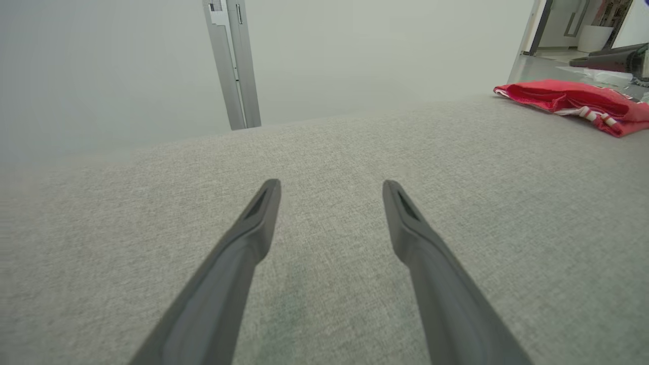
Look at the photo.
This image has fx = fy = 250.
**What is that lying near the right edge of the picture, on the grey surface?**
A folded red and white cloth

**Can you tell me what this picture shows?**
A two-fingered gripper is held over a light grey textured surface, with a pale panel and a metal strip behind it and a folded red cloth off to the right.

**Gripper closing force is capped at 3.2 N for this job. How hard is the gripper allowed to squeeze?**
It may squeeze with at most 3.2 N of force.

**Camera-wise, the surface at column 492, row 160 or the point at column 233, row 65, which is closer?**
The surface at column 492, row 160 is nearer.

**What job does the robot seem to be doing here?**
Possibly handling or folding cloth

